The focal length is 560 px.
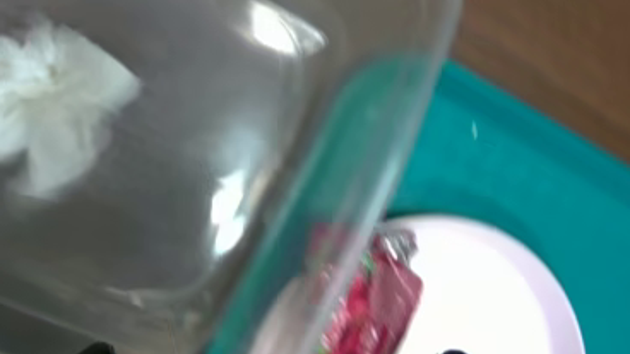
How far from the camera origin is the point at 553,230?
321mm

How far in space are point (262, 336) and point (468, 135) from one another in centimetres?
15.1

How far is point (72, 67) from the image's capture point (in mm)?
245

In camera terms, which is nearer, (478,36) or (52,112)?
(52,112)

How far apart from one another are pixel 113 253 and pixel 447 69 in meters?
0.187

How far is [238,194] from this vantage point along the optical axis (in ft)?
0.881

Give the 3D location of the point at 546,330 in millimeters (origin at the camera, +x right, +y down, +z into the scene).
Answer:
(122, 81, 301)

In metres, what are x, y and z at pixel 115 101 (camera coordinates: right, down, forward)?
(-0.093, -0.035, 0.252)

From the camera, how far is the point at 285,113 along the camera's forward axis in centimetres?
27.1

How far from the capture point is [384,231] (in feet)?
0.883

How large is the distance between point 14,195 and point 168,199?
6.9 cm

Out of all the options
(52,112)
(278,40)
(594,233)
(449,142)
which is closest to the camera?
(52,112)

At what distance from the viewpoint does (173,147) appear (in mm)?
260

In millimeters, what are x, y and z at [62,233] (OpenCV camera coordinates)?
(-116, 26, 248)

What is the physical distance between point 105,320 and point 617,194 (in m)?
0.285

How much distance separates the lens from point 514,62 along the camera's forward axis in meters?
0.317

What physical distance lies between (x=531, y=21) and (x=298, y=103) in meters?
0.147

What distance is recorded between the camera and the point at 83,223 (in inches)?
9.85

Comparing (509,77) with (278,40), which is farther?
(509,77)

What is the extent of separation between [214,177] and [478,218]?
5.68 inches

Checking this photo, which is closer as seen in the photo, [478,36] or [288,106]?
[288,106]

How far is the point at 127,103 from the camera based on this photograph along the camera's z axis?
9.98 inches

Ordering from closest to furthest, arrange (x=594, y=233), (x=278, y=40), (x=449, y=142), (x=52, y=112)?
1. (x=52, y=112)
2. (x=278, y=40)
3. (x=449, y=142)
4. (x=594, y=233)
